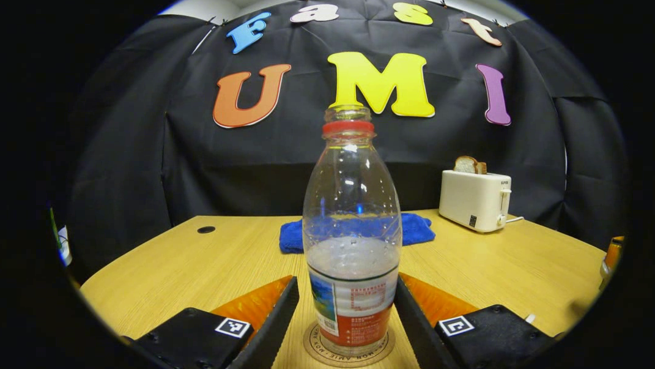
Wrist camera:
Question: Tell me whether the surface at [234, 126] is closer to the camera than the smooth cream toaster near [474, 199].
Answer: no

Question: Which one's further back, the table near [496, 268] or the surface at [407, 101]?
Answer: It would be the surface at [407, 101].

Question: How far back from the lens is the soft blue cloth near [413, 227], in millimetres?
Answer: About 386 mm.

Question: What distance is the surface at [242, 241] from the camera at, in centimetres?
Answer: Approximately 38.1 cm.

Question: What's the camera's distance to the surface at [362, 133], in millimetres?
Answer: It's about 108 mm away.

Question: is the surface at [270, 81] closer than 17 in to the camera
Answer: no

